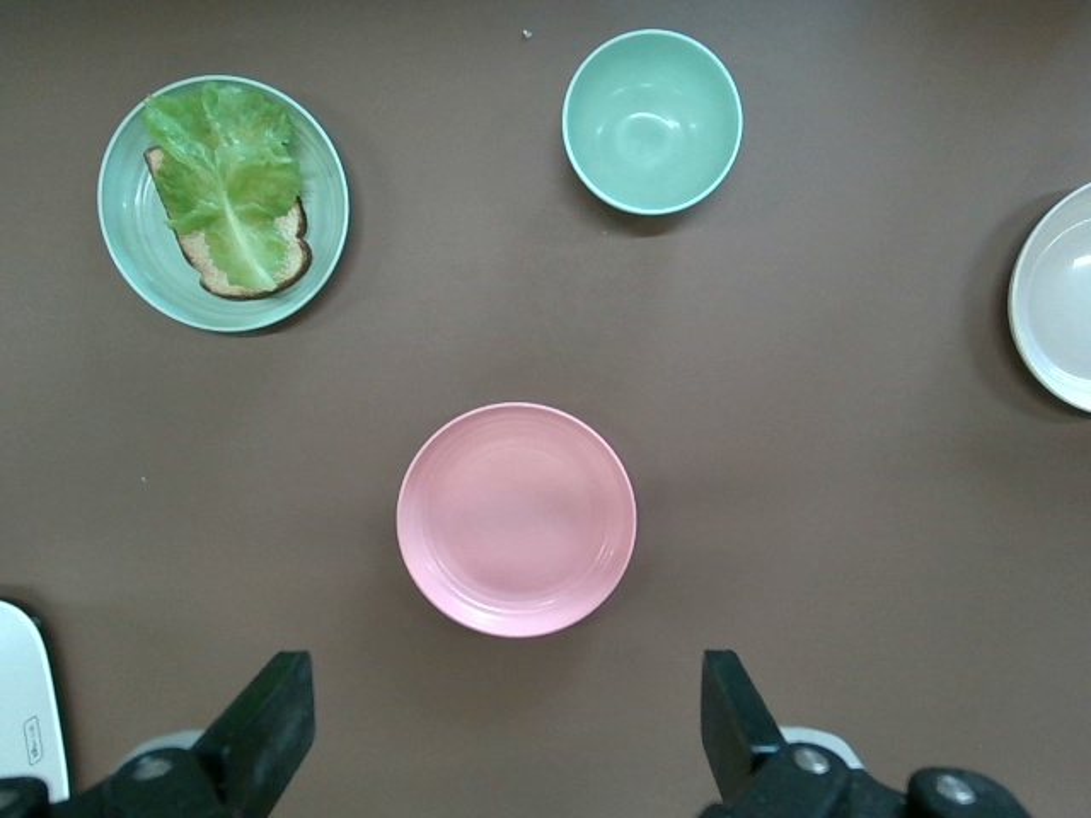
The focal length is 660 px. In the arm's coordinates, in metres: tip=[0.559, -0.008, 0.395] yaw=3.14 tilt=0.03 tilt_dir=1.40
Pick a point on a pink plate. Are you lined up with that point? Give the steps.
Pink plate: at (517, 506)
Going straight down, the gripper lands at: (541, 436)
Error right in the picture ~ -0.022 m
Error up in the picture ~ -0.060 m
Picture right, in the arm's axes = (cos(yaw), sin(yaw)) = (cos(3.14), sin(3.14)) = (-1.000, 0.002)
Picture up, in the arm's axes = (-sin(yaw), cos(yaw)) = (-0.002, -1.000)
Move = error right * picture right + error up * picture up = -0.022 * (-1.000, 0.002) + (-0.060) * (-0.002, -1.000) = (0.022, 0.060) m
New position = tip + move = (0.559, -0.008) + (0.022, 0.060) = (0.581, 0.052) m
Length of the move = sqrt(0.022**2 + 0.060**2) = 0.064 m
Lined up (within 0.02 m)? 0.064 >= 0.02, so no
